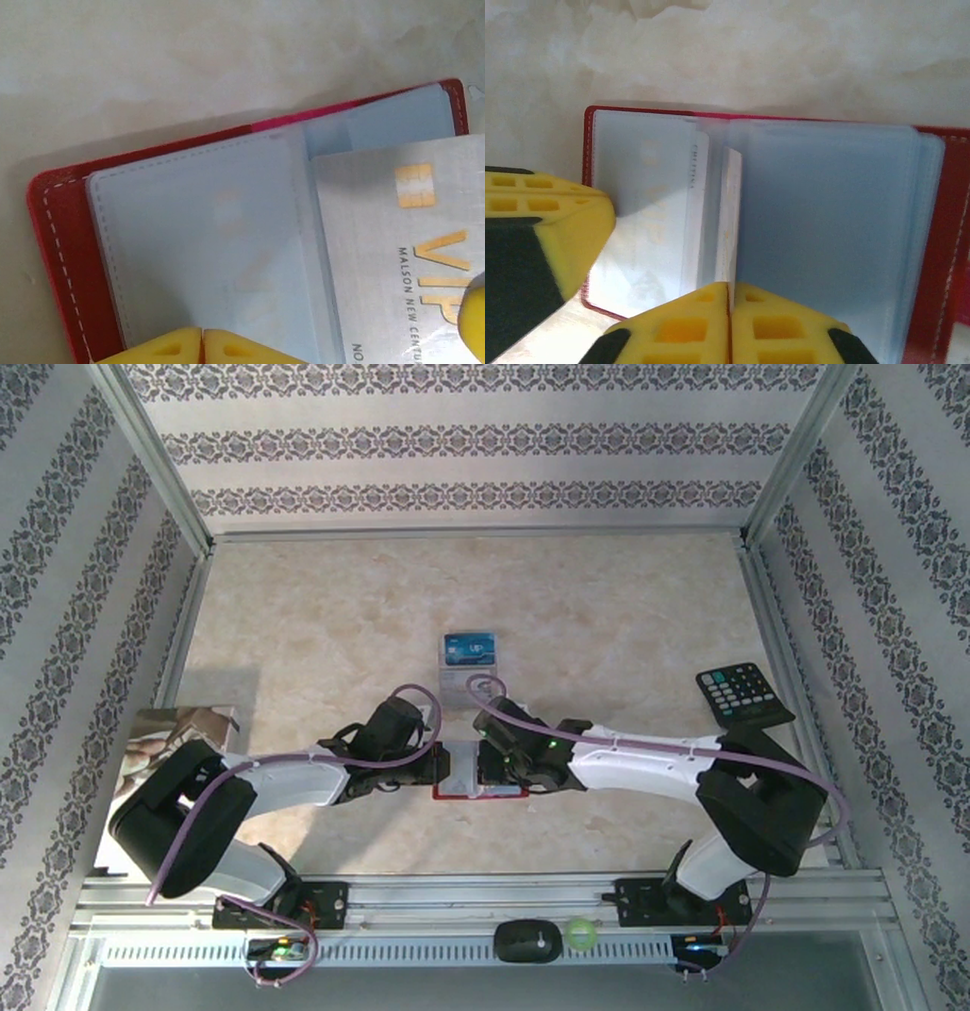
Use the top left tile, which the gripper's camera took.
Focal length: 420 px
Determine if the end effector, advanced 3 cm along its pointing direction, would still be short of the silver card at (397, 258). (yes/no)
No

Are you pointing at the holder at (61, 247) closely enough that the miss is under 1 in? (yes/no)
No

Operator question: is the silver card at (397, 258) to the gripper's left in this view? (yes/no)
No

